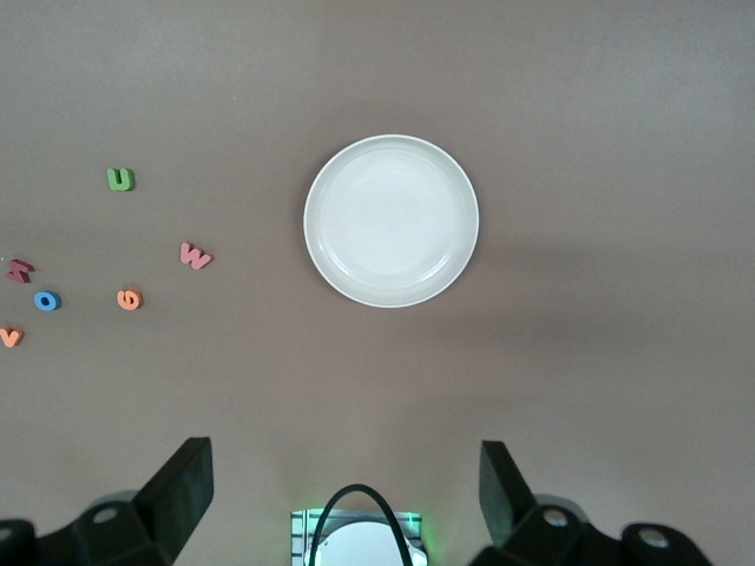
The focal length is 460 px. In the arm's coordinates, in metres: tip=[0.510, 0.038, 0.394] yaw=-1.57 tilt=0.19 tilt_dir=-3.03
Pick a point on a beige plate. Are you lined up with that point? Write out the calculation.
Beige plate: at (391, 222)
Going straight down, the gripper lands at: (360, 235)
Offset right in the picture ≈ 0.036 m
Offset up in the picture ≈ 0.016 m
Picture right, in the arm's axes = (cos(yaw), sin(yaw)) = (cos(-1.57), sin(-1.57)) = (0.001, -1.000)
Picture up, in the arm's axes = (-sin(yaw), cos(yaw)) = (1.000, 0.001)
Move = offset right · picture right + offset up · picture up = 0.036 · (0.001, -1.000) + 0.016 · (1.000, 0.001) = (0.016, -0.036) m
New position = tip + move = (0.510, 0.038) + (0.016, -0.036) = (0.526, 0.002) m
Distance to move = √(0.016² + (-0.036)²) = 0.039 m
Lined up (within 0.02 m)? 0.039 ≥ 0.02, so no
